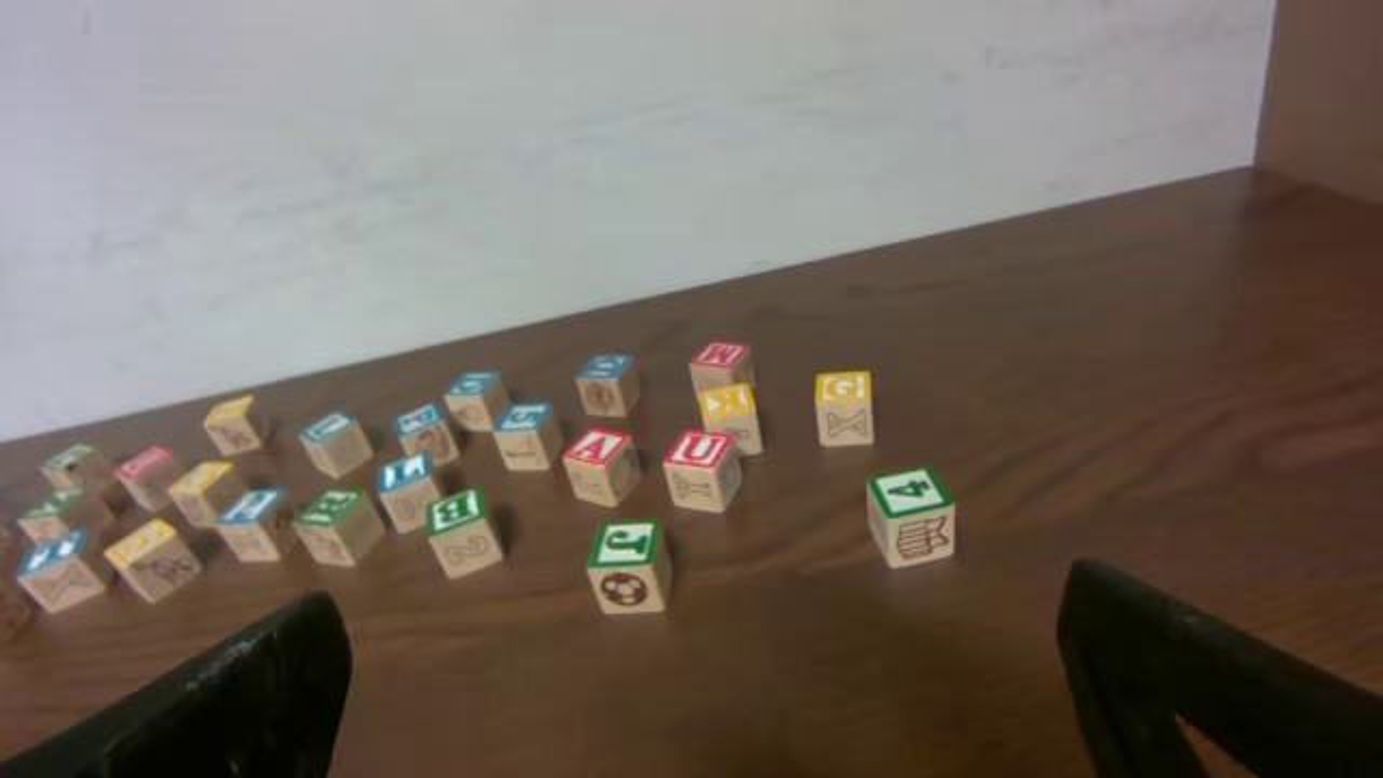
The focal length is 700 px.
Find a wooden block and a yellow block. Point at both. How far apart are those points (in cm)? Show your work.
Wooden block: at (156, 562), depth ≈ 38.9 cm
Yellow block: at (727, 400), depth ≈ 40.2 cm
Offset across the image ≈ 33.3 cm
Depth offset = 40.2 − 38.9 = 1.3 cm
Straight-line distance = √(offset across the image² + depth offset²) = √(33.3² + 1.3²) = 33.3 cm
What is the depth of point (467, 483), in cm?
43.5
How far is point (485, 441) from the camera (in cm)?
47.3
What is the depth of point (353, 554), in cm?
38.6
